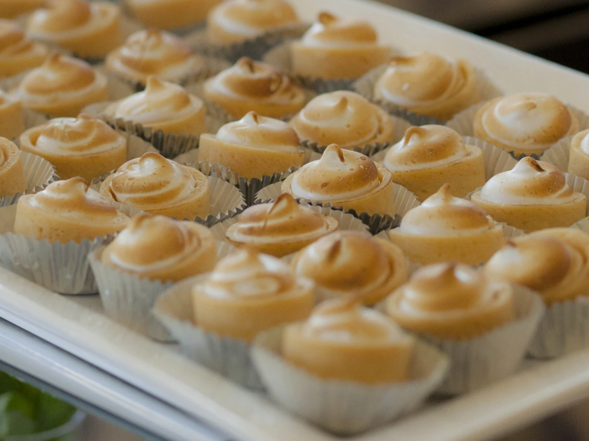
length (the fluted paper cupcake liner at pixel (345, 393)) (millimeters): 44
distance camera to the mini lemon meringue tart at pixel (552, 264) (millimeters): 569
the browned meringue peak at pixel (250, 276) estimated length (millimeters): 31
